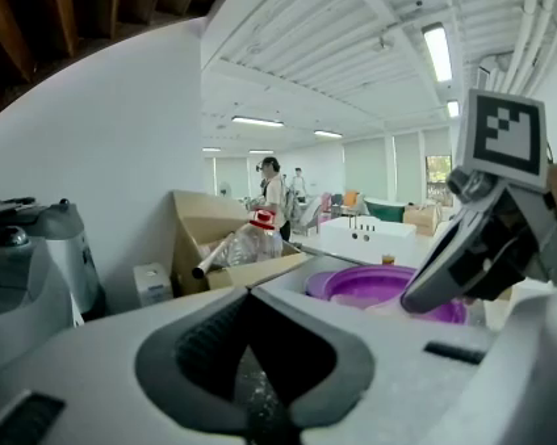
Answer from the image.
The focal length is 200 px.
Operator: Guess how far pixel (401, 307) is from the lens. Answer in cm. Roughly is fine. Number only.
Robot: 17
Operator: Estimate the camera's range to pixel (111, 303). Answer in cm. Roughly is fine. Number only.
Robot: 98
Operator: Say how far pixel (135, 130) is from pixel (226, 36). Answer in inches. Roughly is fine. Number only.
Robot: 43
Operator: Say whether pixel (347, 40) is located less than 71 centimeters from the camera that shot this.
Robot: No
